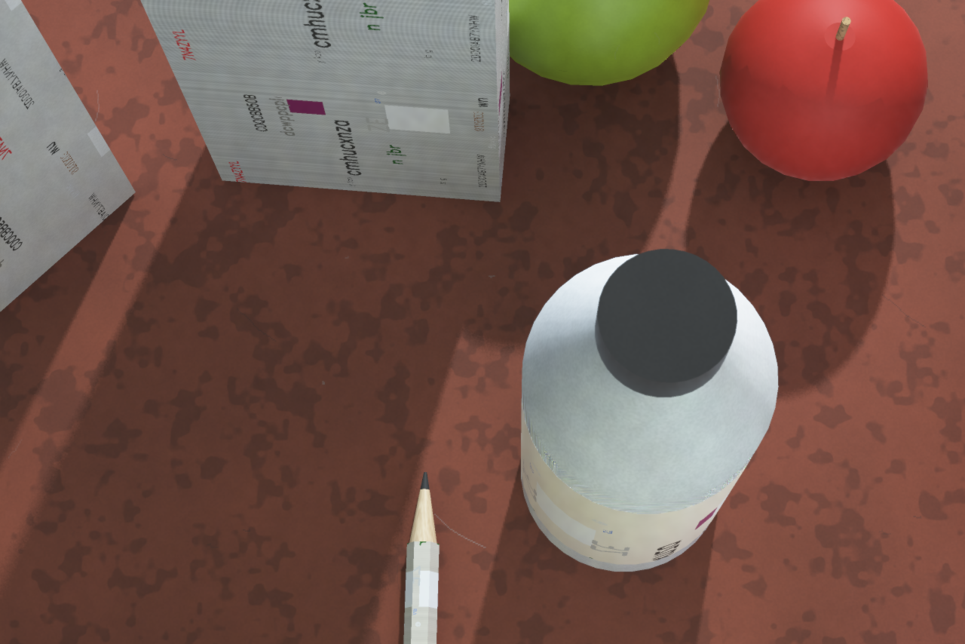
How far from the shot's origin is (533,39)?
0.513m

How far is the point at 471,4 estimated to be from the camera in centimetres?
41.8

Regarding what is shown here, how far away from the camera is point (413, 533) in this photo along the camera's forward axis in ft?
1.675

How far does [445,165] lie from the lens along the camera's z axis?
1.710ft

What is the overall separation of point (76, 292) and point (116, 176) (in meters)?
0.040

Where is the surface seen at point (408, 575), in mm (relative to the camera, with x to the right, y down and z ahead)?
(-22, 76, 508)

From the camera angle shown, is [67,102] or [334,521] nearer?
[67,102]

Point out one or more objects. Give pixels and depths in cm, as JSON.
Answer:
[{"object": "bottle", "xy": [641, 406], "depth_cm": 38.1}]

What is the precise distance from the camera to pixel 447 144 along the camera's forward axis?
0.505 m

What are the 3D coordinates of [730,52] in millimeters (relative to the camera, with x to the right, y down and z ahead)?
(76, -82, 518)

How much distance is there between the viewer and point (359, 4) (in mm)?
423

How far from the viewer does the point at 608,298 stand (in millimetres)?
366

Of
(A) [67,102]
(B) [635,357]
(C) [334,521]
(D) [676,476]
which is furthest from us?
(C) [334,521]

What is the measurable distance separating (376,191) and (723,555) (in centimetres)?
15.9

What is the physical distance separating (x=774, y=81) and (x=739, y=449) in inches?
5.72

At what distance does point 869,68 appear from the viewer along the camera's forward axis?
19.59 inches

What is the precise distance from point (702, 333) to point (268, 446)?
7.97 inches
